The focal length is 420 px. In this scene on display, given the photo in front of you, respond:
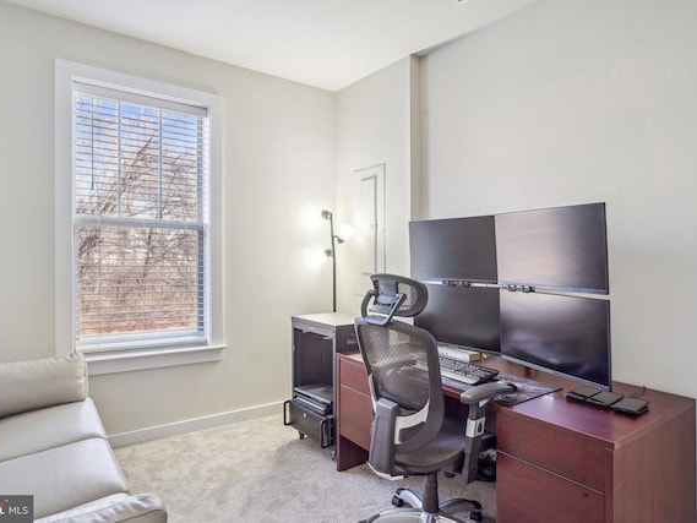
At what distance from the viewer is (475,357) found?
2.40 meters

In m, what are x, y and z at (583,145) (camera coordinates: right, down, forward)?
(1.18, -0.59, 2.15)

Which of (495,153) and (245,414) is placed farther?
(245,414)

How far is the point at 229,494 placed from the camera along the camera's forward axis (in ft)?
7.43

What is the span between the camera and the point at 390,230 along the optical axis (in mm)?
3198

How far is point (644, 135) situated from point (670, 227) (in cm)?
43

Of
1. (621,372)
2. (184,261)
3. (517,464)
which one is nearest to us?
(517,464)

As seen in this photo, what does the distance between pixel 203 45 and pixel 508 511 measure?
322cm

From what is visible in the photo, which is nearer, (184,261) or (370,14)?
(370,14)

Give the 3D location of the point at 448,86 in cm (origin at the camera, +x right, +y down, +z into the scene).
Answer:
(68, -119, 287)

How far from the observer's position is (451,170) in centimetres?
286

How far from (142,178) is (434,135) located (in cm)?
207

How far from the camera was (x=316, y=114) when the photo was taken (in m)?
3.68

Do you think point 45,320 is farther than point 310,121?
No

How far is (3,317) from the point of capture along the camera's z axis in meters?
2.44

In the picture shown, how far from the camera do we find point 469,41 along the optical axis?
273 centimetres

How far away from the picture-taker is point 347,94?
12.0 ft

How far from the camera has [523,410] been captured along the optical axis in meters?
1.62

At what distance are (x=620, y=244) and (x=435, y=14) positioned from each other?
1659 millimetres

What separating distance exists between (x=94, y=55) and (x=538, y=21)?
271cm

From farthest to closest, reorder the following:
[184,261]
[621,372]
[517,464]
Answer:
[184,261] > [621,372] > [517,464]

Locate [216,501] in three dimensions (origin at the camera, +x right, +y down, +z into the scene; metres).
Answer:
(-0.69, 1.26, 2.20)

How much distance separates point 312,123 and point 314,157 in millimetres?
295
